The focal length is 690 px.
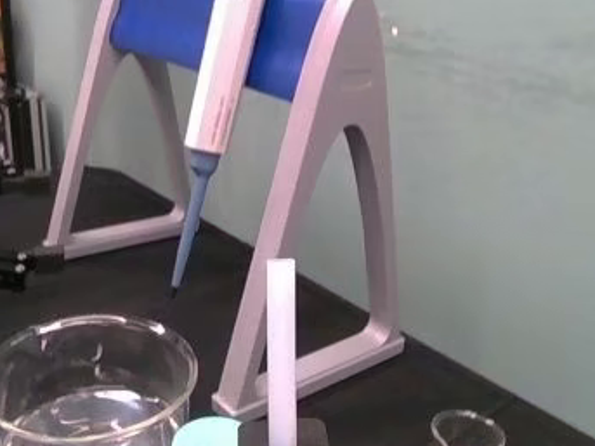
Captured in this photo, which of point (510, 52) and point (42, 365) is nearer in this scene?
point (42, 365)

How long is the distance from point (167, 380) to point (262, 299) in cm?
10.9

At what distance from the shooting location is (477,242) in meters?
0.82

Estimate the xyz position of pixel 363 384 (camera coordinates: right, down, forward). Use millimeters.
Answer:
(46, 116, 501)

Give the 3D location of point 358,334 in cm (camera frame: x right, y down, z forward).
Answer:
(4.5, 8.5, 53.4)

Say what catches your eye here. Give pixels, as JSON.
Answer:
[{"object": "rod", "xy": [280, 363]}]

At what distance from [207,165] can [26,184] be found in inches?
5.21

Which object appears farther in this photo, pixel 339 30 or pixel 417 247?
pixel 417 247

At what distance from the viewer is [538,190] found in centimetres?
74.6

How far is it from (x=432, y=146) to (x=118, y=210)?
379mm

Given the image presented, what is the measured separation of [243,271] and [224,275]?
1.9 cm

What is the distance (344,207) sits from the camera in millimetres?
966

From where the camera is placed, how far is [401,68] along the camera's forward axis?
0.84 metres

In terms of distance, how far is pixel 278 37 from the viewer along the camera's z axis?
1.440ft

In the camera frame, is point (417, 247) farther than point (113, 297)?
Yes

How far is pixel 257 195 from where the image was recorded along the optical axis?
110.5 cm

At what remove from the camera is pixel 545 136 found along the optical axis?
72.6 centimetres

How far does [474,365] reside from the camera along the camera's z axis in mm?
864
